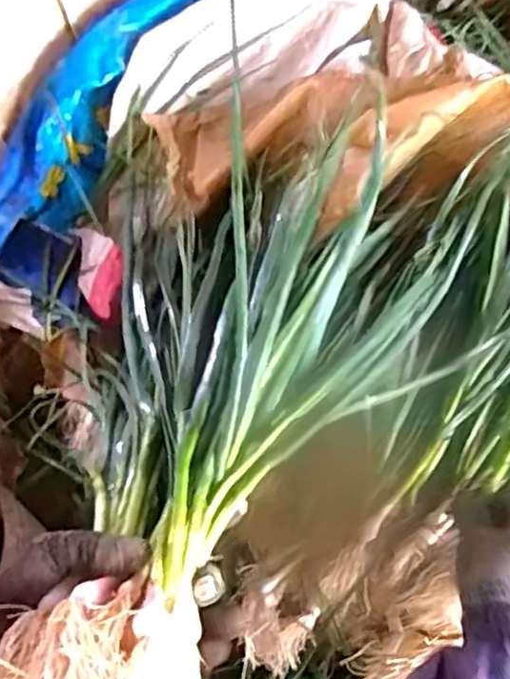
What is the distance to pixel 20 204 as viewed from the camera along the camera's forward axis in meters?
0.693

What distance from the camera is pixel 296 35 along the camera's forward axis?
79.3cm

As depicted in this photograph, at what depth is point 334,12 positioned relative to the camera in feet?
2.650

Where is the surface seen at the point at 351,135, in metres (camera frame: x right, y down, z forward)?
(0.093, -0.179, 0.631)

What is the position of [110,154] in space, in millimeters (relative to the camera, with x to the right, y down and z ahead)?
(-137, -178, 743)

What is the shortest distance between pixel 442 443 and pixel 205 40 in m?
0.496

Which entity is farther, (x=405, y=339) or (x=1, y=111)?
(x=1, y=111)

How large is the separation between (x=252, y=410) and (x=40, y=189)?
16.60 inches

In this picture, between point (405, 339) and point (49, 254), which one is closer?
point (405, 339)

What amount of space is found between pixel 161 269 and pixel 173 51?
10.36 inches

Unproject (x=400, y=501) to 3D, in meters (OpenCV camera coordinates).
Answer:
(0.118, 0.131, 0.509)

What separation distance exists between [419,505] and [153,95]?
1.649ft

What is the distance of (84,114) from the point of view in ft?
2.479

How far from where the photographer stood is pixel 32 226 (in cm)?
72.2

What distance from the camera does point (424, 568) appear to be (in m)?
0.481

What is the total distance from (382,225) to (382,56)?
0.307m

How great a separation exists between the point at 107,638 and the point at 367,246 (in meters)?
0.365

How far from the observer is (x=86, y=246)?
0.685 m

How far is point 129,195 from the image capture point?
0.722m

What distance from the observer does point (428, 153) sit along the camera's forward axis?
66.6 centimetres
